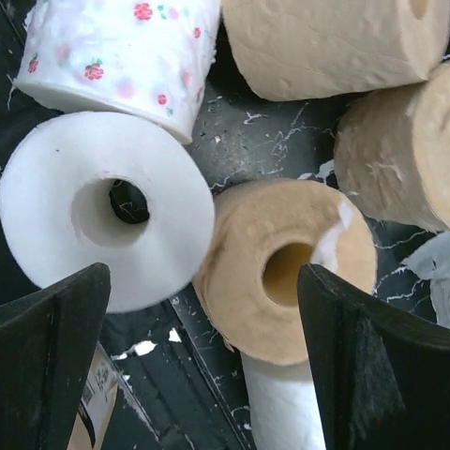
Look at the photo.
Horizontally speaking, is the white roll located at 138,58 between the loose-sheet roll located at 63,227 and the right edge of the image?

yes

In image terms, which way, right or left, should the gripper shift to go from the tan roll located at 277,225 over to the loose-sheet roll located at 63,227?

left

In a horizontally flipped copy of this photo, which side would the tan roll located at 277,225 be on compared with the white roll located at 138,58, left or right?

left

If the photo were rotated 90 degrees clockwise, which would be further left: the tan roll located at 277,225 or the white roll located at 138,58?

the tan roll

